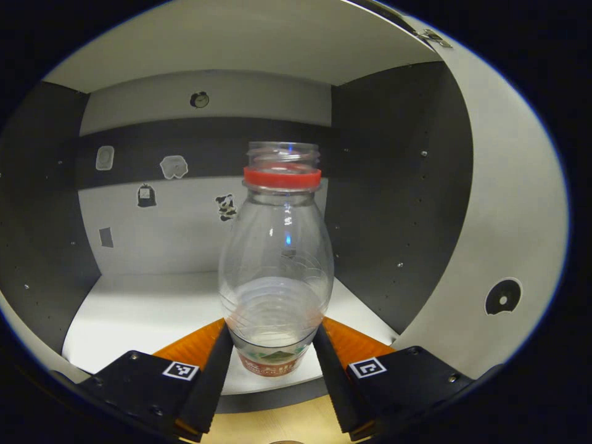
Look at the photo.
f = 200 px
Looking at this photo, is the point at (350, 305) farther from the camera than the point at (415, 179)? yep
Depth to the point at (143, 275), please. The point at (143, 275) sits about 29.1 centimeters away.
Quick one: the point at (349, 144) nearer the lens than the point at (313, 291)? nope
